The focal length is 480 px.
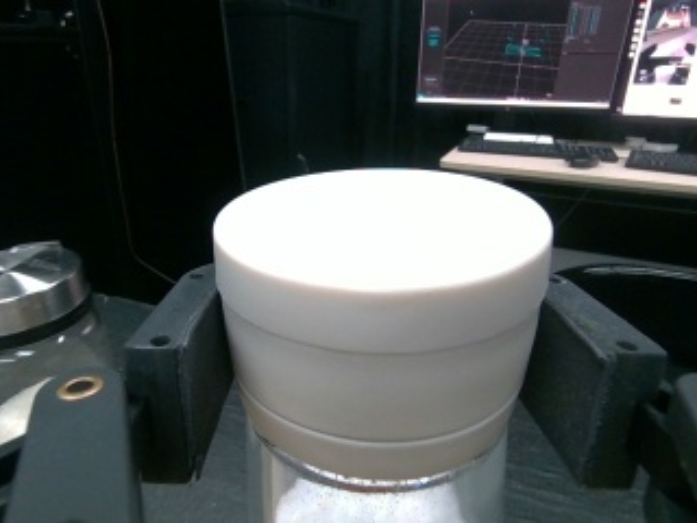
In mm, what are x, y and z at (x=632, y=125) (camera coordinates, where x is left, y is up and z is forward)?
(-972, 467, 1655)

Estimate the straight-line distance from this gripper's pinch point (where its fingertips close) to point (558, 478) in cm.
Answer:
17.8

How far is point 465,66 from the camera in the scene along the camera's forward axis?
1.732 m

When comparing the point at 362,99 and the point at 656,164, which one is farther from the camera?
the point at 362,99

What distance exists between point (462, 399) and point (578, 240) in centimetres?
197.9

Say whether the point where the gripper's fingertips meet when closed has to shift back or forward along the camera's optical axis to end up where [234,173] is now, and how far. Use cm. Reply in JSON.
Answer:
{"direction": "forward", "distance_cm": 106.4}

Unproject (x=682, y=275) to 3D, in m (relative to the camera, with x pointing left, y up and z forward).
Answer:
(-0.436, -0.019, 0.634)

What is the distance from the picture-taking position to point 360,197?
0.092 metres

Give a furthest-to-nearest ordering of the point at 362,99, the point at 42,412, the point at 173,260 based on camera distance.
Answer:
the point at 362,99 → the point at 173,260 → the point at 42,412

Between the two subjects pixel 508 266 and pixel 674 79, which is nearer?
pixel 508 266

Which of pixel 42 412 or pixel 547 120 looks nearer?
pixel 42 412

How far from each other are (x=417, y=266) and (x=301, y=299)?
1.7cm

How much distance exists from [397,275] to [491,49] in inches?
73.06

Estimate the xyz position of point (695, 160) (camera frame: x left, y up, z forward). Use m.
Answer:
(-1.026, 0.300, 1.436)

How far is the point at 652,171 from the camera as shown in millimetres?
1355

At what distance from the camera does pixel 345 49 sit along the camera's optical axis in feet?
6.222

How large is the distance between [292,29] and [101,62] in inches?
23.62

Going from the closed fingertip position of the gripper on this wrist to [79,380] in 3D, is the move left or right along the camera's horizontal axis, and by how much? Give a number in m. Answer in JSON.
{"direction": "left", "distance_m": 0.043}

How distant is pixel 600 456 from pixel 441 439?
0.081 feet

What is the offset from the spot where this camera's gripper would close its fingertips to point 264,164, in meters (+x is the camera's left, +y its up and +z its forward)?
(0.303, 0.350, 1.559)

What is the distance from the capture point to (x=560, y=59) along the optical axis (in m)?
1.633

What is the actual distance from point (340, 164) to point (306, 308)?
2042 mm

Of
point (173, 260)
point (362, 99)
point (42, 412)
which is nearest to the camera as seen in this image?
point (42, 412)

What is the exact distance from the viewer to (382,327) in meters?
0.064

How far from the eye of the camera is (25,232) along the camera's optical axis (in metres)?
1.151

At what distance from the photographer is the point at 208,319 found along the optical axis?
80mm

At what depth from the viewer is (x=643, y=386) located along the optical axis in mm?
71
